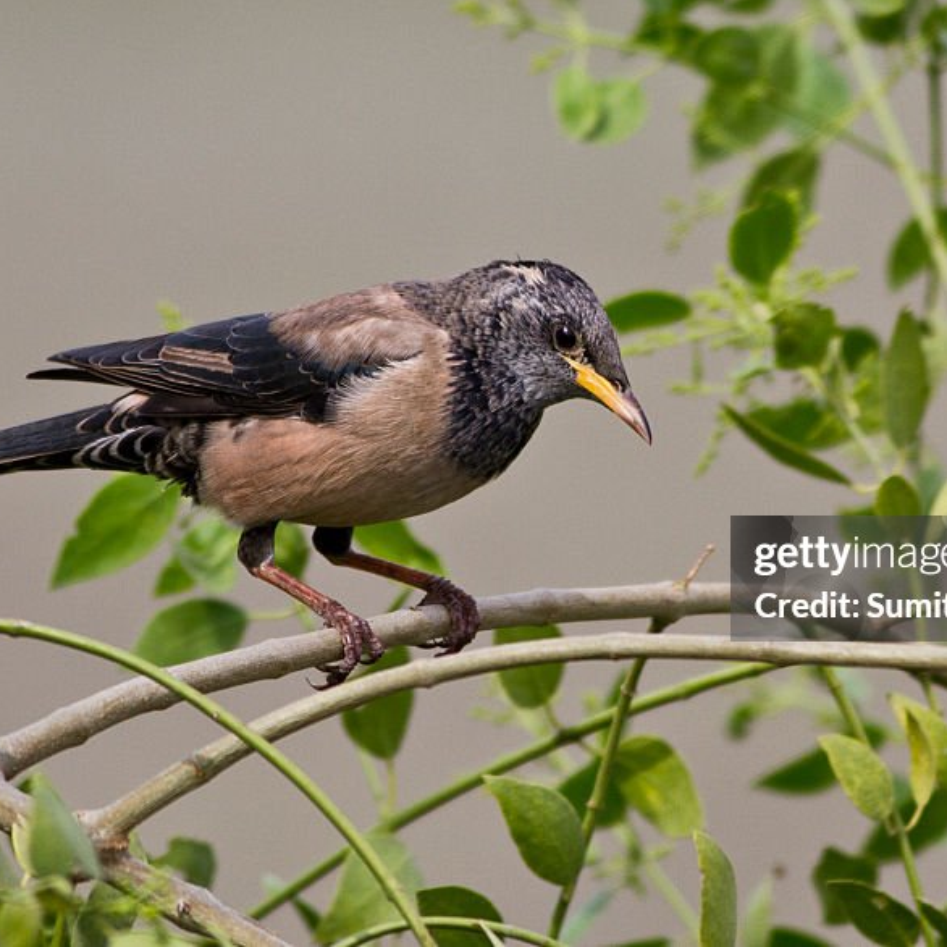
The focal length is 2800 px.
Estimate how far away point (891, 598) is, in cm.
79.2
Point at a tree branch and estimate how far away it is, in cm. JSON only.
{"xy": [322, 648], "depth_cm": 70.3}
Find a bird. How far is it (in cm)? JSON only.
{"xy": [332, 417], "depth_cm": 89.7}
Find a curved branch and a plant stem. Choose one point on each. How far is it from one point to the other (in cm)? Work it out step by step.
Curved branch: at (729, 653), depth ≈ 66.5 cm
Plant stem: at (511, 763), depth ≈ 76.2 cm
Difference across the image ≈ 6.7 cm
Depth difference = 76.2 - 66.5 = 9.7 cm
Distance = √(difference across the image² + depth difference²) = √(6.7² + 9.7²) = 11.8 cm
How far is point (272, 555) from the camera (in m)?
0.914
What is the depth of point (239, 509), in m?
0.892
